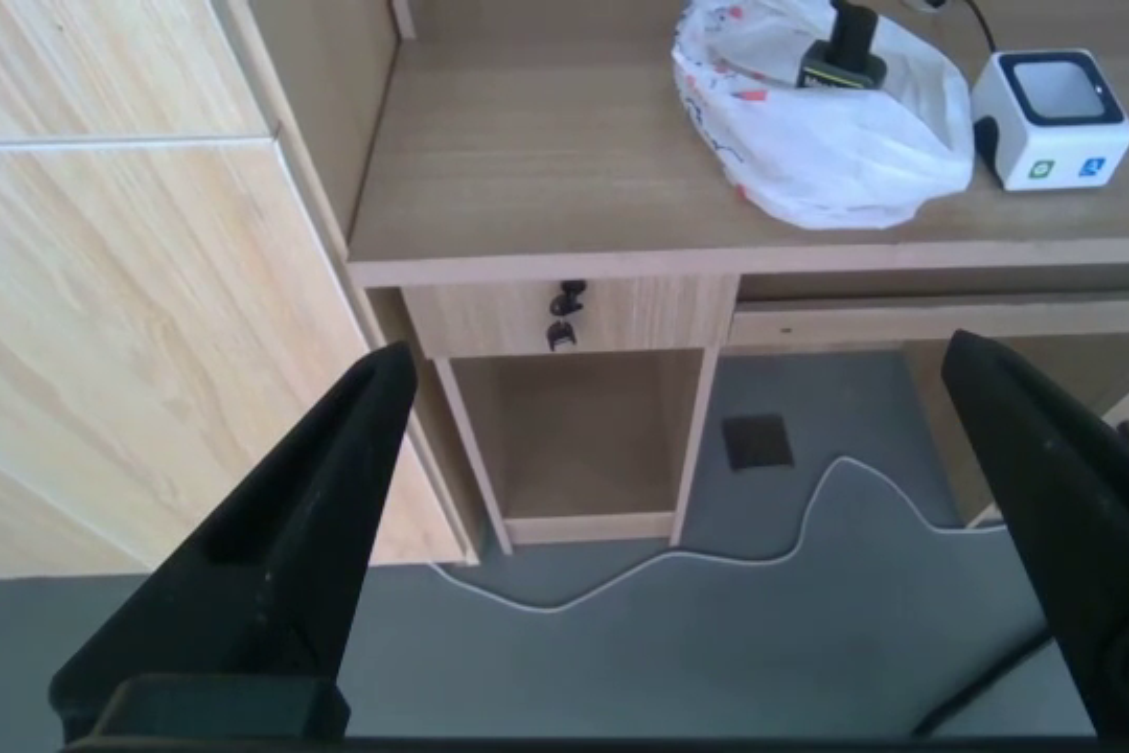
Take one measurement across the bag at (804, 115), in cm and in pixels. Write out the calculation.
Actual span: about 24.4 cm
Opposite edges: (688, 115), (969, 115)
Span in the image = 969 - 688 = 281 px
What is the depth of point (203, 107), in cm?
43.3
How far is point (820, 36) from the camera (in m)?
0.678
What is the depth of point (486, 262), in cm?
55.1
